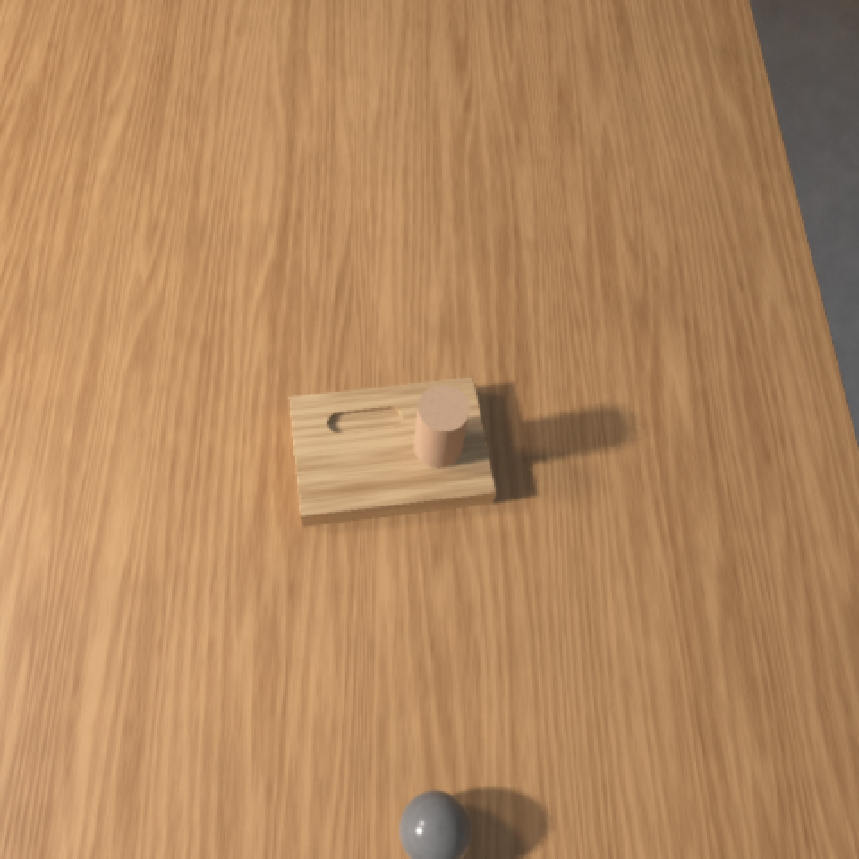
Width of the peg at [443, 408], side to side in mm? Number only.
31
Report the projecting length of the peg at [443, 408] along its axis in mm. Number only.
56
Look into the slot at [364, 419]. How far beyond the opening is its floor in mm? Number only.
5
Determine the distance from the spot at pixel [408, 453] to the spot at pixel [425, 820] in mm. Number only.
220
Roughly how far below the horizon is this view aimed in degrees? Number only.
65
